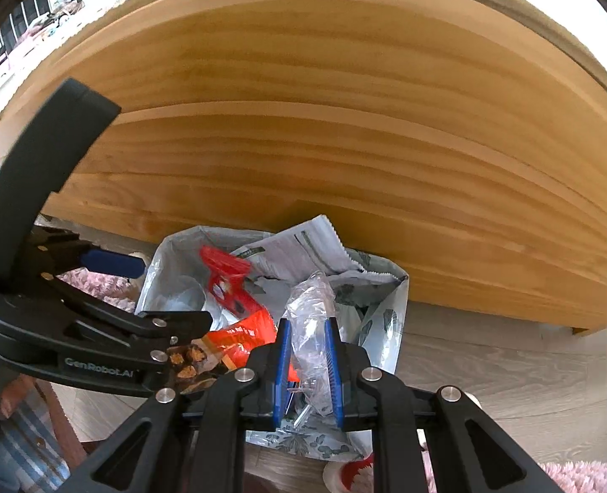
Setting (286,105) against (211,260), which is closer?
(286,105)

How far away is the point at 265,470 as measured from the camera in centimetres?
26.8

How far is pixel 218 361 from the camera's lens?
0.564 ft

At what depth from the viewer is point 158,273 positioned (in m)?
0.230

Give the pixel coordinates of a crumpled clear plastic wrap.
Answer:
[310,301]

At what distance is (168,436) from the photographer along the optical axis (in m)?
0.046

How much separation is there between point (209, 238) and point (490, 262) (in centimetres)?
28.1

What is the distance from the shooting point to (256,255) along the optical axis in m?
0.249

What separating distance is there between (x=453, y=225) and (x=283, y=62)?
0.519 ft

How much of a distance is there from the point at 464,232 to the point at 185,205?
0.258 meters

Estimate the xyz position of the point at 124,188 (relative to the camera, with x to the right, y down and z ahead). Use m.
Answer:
(-0.200, -0.067, 0.234)

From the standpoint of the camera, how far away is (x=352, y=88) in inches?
4.09

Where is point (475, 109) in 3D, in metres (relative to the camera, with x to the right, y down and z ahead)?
(0.081, -0.066, 0.090)

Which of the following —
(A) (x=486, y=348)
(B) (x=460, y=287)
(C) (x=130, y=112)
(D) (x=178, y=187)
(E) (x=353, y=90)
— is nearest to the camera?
(E) (x=353, y=90)

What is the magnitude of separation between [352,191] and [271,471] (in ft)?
1.257

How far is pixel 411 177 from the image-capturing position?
14.5 cm

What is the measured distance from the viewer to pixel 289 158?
6.28 inches

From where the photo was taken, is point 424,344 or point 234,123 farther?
point 424,344
